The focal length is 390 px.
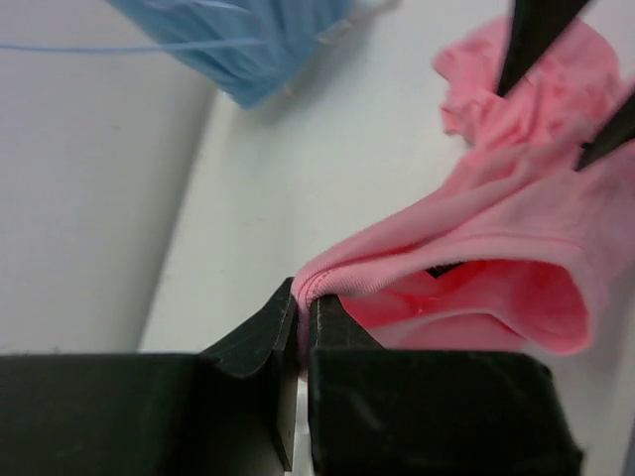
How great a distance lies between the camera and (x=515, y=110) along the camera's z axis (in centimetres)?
38.0

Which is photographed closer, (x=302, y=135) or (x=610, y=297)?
(x=610, y=297)

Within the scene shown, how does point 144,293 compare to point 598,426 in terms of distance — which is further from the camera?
point 144,293

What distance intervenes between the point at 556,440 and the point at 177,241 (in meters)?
0.726

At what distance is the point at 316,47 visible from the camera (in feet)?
1.886

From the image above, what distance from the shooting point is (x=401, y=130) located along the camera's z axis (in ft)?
1.615

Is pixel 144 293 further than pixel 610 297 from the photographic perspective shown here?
Yes

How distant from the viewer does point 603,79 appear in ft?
1.147

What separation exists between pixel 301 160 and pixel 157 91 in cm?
34.3

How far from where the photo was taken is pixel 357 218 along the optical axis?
50.3cm

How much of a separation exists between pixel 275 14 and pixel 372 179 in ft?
0.771

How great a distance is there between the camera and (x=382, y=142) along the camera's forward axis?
505 millimetres

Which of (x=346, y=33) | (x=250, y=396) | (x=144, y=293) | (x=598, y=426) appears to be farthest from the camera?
(x=144, y=293)

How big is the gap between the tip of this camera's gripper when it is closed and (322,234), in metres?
0.379

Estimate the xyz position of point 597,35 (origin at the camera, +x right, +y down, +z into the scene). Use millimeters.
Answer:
(267, -191, 370)

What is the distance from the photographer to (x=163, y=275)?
0.706 metres

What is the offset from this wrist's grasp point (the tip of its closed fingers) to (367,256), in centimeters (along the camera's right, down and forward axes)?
(2.5, -0.9, 0.0)

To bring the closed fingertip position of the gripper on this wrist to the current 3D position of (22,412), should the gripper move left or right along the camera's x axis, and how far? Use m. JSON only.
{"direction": "left", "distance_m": 0.018}

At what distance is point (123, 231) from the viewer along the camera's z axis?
0.708 m

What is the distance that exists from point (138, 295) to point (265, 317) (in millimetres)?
734

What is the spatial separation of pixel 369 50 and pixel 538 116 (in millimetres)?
269

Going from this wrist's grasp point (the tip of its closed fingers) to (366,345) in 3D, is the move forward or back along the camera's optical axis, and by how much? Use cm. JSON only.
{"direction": "back", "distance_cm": 6.8}

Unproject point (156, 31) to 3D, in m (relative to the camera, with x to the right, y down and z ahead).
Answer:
(-0.197, -0.249, 0.473)

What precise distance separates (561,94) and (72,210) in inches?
27.44

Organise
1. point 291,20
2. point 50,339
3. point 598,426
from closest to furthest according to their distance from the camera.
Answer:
point 598,426 → point 291,20 → point 50,339

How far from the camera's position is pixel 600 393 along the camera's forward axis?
0.330 metres

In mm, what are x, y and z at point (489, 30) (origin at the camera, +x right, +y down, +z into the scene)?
(190, -228, 431)
